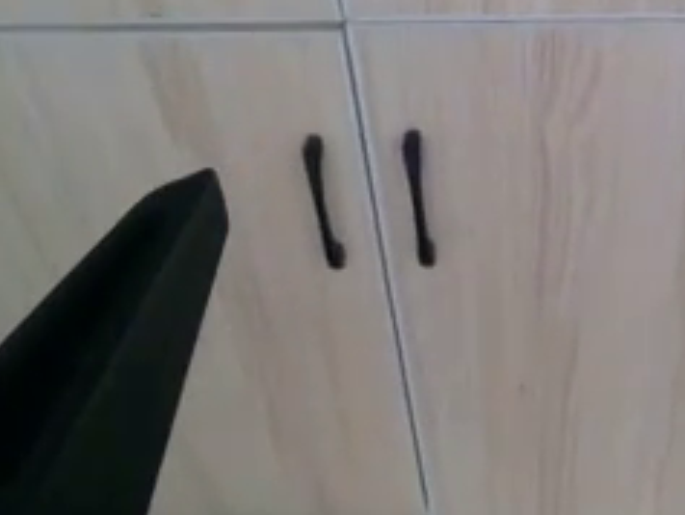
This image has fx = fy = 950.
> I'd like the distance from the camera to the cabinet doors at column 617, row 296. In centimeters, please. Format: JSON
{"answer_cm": 75.6}
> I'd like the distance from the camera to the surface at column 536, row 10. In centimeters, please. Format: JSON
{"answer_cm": 57.7}
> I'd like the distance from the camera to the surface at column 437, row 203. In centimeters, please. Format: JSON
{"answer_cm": 70.8}
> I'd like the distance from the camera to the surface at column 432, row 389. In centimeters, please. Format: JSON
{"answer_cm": 88.1}
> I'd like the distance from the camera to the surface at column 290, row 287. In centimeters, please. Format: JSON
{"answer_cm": 80.7}
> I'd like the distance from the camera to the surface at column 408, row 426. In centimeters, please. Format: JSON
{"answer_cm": 93.3}
